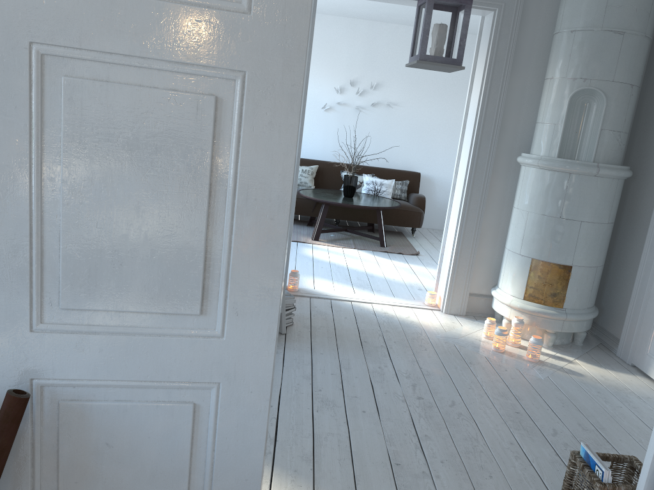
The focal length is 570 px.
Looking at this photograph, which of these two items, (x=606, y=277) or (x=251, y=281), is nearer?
(x=251, y=281)

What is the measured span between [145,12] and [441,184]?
7593mm

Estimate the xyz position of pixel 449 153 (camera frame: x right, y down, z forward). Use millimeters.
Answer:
(1804, -1497, 8309)

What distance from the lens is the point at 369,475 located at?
2357 mm

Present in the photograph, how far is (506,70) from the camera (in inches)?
164

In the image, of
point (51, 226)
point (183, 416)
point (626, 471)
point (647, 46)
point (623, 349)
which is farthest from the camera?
point (623, 349)

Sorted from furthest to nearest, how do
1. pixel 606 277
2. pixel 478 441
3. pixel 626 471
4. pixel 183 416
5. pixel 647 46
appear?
pixel 606 277
pixel 647 46
pixel 478 441
pixel 626 471
pixel 183 416

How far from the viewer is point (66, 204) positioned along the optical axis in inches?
46.8

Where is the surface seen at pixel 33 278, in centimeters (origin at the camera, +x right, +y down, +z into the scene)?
(-63, 5, 122)

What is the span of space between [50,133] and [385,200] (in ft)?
20.6

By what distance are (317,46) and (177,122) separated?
7.20 meters

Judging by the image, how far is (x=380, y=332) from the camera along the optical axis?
4.00m

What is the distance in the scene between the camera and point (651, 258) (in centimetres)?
385

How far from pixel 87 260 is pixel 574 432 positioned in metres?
2.63

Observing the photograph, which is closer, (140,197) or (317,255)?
(140,197)

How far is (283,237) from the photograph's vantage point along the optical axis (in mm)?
1296

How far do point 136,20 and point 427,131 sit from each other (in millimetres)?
7446

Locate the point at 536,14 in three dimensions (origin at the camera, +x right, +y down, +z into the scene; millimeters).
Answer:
(1528, -1763, 4138)

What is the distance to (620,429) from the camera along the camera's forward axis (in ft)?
9.91

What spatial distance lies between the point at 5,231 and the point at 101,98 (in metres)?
0.34

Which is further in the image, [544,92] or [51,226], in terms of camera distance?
[544,92]

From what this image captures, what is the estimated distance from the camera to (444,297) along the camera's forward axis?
4.62 m

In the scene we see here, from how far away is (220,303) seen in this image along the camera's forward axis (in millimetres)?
1311
